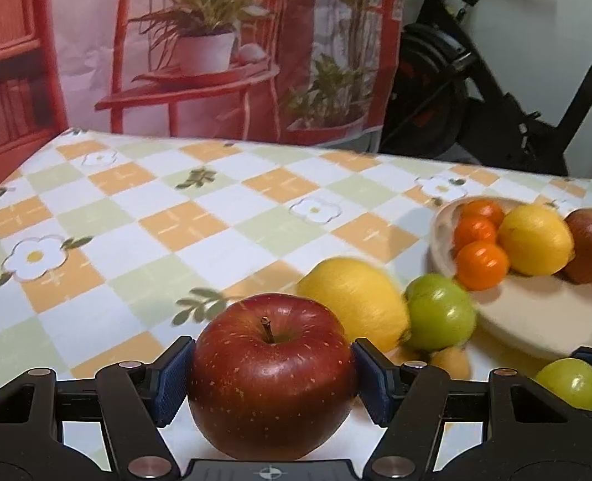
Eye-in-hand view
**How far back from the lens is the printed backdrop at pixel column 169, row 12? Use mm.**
677 mm.

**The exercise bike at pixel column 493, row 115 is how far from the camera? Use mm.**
1181 mm.

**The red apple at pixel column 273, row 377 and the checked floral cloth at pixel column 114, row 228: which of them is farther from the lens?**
The checked floral cloth.

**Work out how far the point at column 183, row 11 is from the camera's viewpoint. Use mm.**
696 mm.

